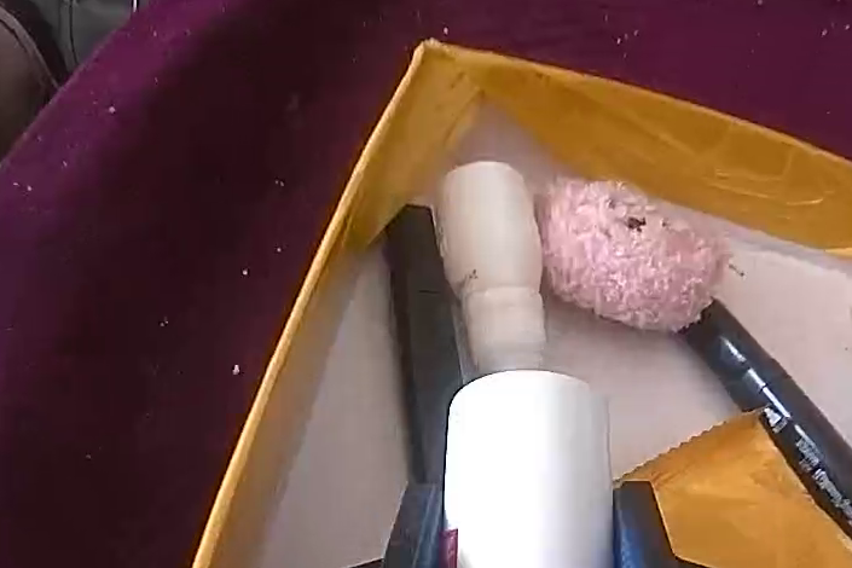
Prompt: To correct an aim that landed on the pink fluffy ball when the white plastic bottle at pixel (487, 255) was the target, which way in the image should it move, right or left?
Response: left

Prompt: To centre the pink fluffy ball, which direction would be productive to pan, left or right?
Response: right

